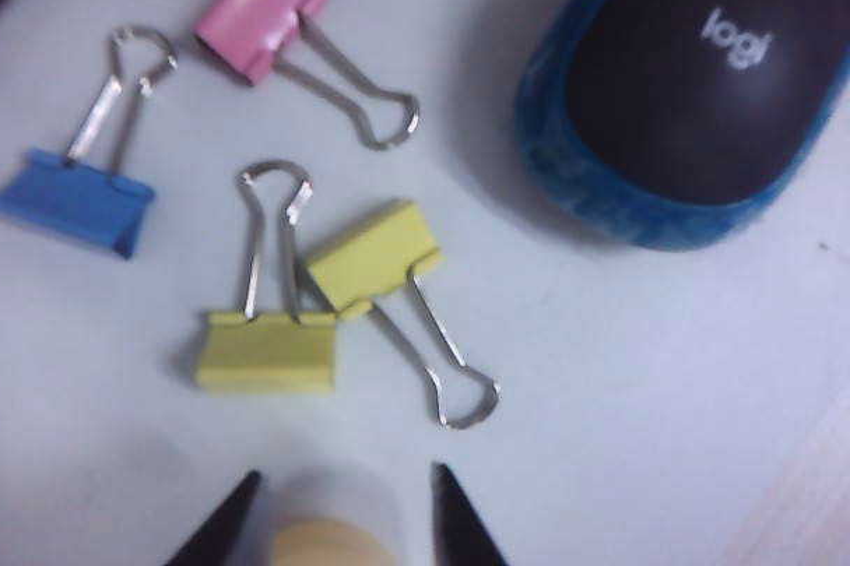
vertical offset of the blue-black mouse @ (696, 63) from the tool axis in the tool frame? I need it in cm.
5.2 centimetres up
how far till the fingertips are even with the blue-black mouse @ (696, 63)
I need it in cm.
4.5 centimetres
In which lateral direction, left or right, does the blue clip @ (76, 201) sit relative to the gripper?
left
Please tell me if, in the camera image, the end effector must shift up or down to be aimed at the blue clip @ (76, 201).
up
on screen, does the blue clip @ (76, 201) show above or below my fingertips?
above
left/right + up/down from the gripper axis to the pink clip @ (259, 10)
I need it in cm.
2.4 centimetres left; 5.5 centimetres up
